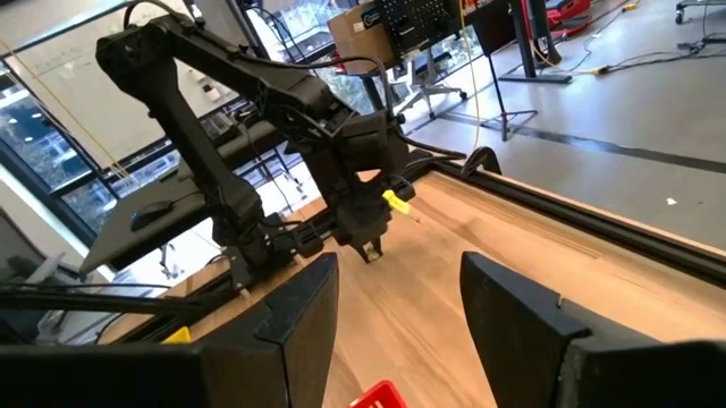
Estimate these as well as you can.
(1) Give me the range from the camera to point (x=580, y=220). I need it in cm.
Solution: ~44.3 centimeters
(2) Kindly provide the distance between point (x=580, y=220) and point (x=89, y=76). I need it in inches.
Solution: ~126.6 inches
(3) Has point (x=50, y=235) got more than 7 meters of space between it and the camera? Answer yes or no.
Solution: no
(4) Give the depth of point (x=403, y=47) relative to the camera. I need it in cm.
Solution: ~219.3 centimeters
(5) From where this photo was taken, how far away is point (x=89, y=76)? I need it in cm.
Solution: ~256.0 centimeters
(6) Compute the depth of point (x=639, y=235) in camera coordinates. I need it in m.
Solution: ~0.392 meters
